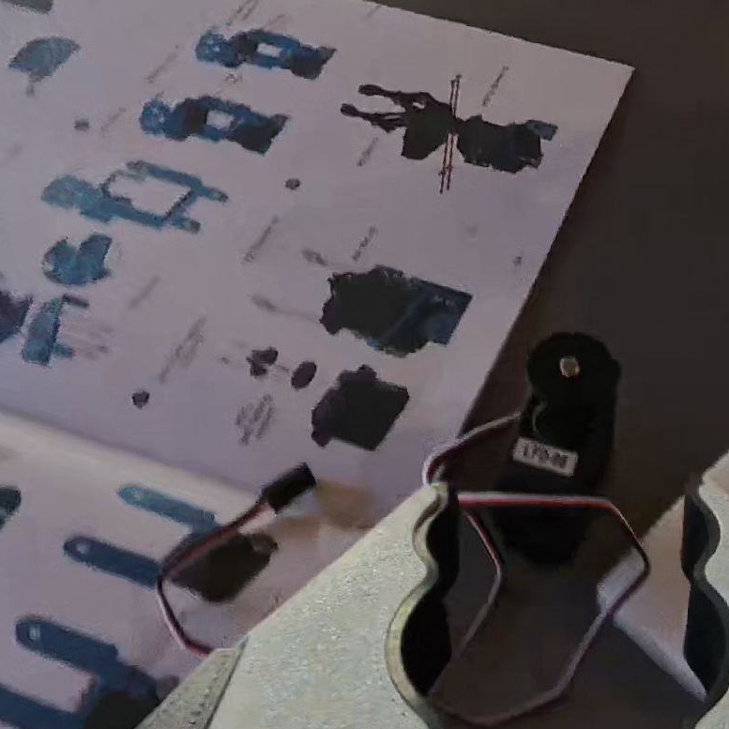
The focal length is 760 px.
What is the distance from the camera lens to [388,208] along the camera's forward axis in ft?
0.953

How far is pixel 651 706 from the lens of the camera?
6.66 inches

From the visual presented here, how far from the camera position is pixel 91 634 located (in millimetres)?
208

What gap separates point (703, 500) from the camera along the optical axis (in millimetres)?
111

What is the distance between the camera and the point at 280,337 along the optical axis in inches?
10.36

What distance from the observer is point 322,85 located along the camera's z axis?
13.12 inches

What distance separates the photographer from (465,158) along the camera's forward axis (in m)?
0.298
